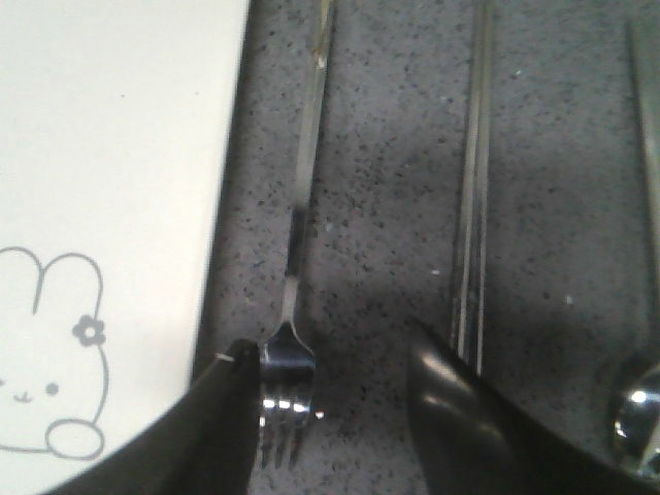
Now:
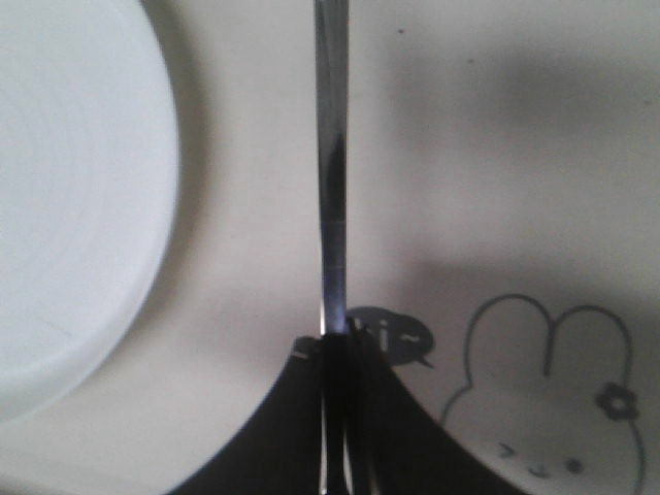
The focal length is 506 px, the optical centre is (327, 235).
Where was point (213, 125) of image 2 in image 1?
out of view
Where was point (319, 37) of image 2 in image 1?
out of view
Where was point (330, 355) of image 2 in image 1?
on the gripper
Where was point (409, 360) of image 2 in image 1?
out of view
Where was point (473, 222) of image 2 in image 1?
out of view
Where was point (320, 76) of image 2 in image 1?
out of view
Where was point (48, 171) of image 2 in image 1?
out of view
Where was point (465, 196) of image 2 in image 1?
out of view
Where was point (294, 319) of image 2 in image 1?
out of view
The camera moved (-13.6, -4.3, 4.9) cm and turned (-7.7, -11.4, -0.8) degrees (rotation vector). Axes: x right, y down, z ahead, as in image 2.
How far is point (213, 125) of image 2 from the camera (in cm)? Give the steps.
Same point in image 1: out of view, so can't triangulate
Depth by eye ≈ 17.3 cm
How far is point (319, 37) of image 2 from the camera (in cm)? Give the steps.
Same point in image 1: out of view, so can't triangulate
Depth by eye ≈ 11.1 cm
